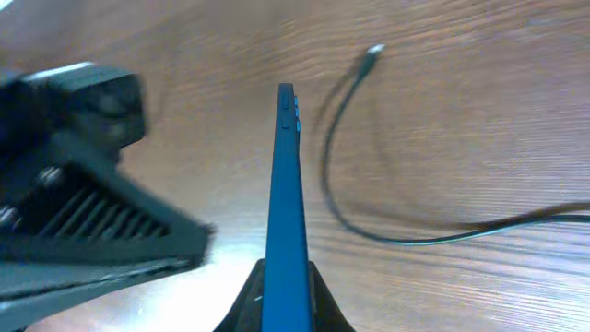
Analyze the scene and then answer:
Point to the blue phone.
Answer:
(287, 184)

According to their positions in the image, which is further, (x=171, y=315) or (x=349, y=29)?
(x=171, y=315)

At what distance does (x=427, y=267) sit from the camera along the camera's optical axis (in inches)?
9.54

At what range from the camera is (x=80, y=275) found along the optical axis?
9.4 centimetres

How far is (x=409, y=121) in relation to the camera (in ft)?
0.781

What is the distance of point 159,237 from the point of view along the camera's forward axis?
4.29 inches

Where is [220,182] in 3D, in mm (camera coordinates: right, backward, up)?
(-82, -345, -20)

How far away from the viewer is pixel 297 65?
0.927 ft

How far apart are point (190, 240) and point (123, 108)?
0.106 m

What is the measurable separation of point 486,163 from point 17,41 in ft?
2.593

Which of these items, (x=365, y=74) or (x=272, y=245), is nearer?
(x=272, y=245)

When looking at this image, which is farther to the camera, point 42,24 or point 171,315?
point 42,24

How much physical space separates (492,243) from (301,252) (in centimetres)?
20.6

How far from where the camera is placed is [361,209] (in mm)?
265

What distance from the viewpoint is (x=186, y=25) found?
348mm

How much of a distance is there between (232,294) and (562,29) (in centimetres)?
37.8

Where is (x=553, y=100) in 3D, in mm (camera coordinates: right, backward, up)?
(170, -193, 42)

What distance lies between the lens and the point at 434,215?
236 mm
